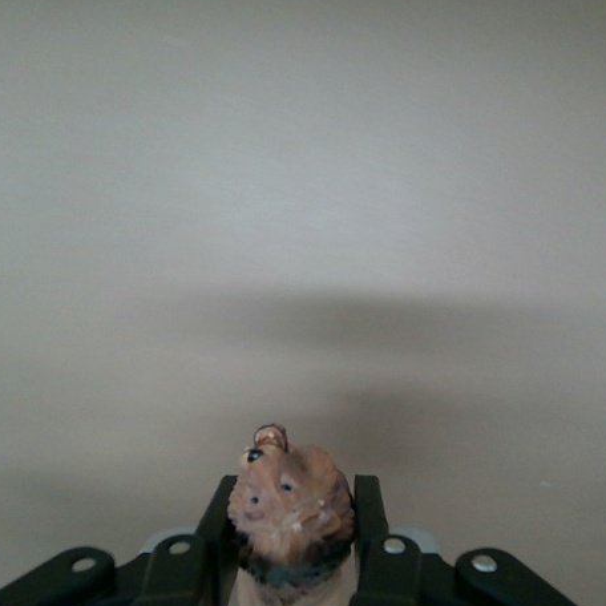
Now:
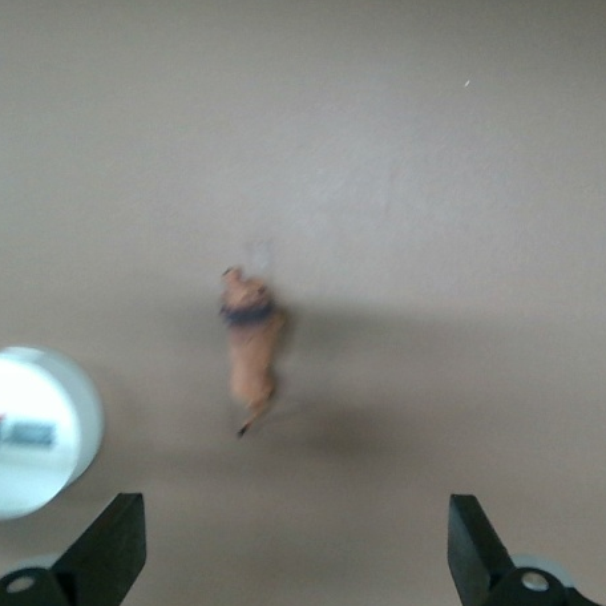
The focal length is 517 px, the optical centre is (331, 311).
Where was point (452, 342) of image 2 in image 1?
[180, 357]
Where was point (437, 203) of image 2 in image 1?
[150, 191]
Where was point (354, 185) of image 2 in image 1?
[50, 171]
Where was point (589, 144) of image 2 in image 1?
[328, 114]
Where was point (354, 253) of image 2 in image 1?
[57, 252]
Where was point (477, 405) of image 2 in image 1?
[216, 433]
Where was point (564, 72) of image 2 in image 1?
[291, 26]
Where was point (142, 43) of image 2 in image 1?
out of view
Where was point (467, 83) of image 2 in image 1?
[175, 43]
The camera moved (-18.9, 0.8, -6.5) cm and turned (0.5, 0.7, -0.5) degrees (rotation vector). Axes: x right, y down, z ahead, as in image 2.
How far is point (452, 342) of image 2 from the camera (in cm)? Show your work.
Match in image 1: (180, 357)
Lens distortion: small
Corrected for the turn = (180, 357) rotated by (-0.5, -0.7, 0.5) degrees = (173, 360)
Parallax in x = 173 − 452 = -279 px
Pixels from centre = 173 − 331 = -158 px
Depth = (focal length × move right − pixels from centre × move ahead) / parallax = (517 × (-18.9) − (-158) × (-6.5)) / (-279) = (-9771.3 − 1027) / (-279) = -10798.3 / (-279) = 38.7 cm
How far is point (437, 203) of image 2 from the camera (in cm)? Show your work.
Match in image 1: (150, 191)
Lens distortion: small
Corrected for the turn = (150, 191) rotated by (-0.5, -0.7, 0.5) degrees = (144, 194)
Parallax in x = 144 − 437 = -293 px
Pixels from centre = 144 − 331 = -187 px
Depth = (focal length × move right − pixels from centre × move ahead) / parallax = (517 × (-18.9) − (-187) × (-6.5)) / (-293) = (-9771.3 − 1215.5) / (-293) = -10986.8 / (-293) = 37.5 cm
